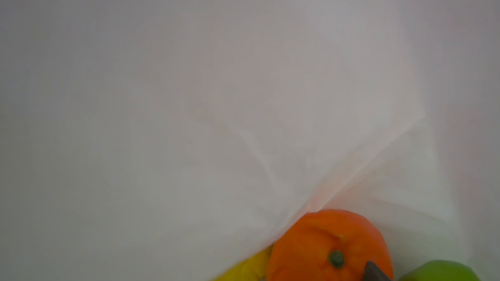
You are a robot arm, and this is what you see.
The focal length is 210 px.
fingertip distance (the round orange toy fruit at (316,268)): 0.02 meters
